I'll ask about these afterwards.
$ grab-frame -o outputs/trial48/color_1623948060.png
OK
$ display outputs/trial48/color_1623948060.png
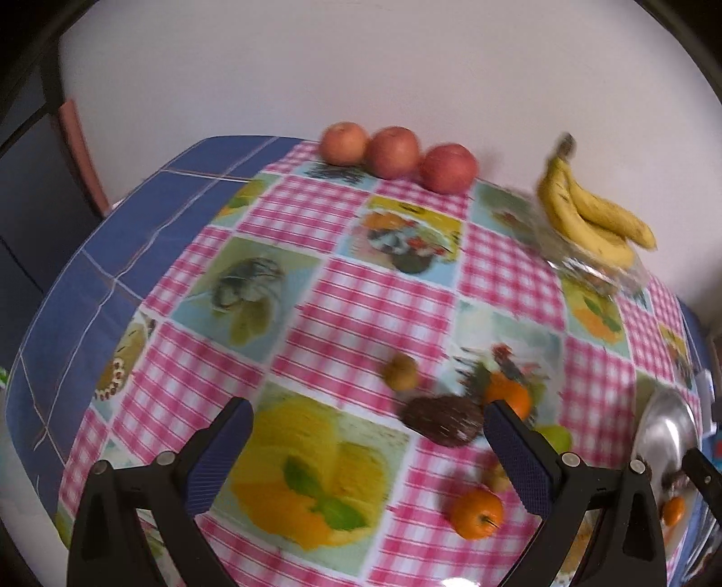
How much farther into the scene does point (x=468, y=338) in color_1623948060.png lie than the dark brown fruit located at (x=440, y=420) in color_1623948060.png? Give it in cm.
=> 5.7
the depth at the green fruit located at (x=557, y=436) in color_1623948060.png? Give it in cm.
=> 15.0
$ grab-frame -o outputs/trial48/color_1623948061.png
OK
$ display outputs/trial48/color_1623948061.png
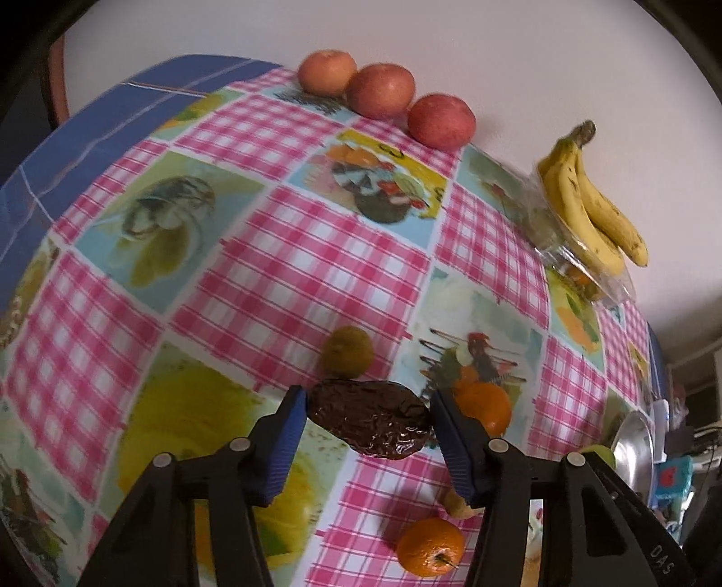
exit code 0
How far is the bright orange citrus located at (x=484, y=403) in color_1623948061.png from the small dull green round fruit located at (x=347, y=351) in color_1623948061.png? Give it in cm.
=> 7.7
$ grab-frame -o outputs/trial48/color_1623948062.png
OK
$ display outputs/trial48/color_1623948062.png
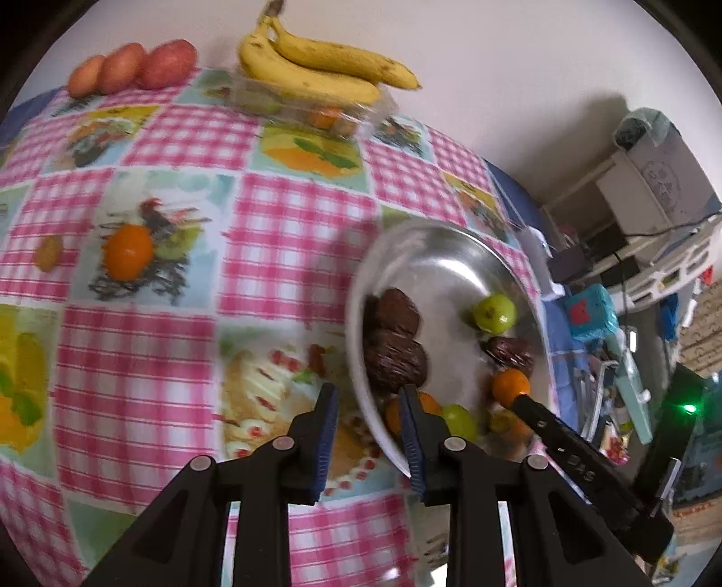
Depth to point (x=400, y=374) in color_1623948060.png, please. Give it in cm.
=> 18.6
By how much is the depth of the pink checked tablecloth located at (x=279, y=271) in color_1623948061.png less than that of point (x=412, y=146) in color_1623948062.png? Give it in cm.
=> 18.1
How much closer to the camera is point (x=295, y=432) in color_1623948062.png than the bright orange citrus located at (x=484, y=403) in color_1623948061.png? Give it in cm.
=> 5.1
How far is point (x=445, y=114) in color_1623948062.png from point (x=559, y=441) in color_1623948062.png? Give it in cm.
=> 48.5
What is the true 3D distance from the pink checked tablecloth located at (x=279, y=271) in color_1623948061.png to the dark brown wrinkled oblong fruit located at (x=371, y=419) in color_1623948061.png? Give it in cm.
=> 9.9
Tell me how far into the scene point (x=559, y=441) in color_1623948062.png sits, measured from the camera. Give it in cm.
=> 12.7
